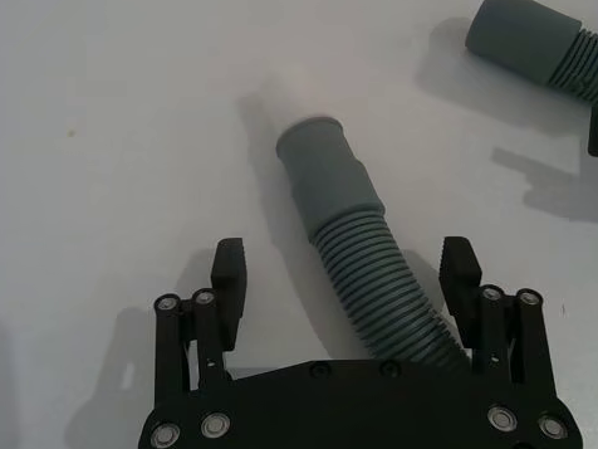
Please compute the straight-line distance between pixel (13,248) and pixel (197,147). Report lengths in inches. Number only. 2.3
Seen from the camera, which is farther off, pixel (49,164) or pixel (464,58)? pixel (464,58)
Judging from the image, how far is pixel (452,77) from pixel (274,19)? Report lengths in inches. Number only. 2.8
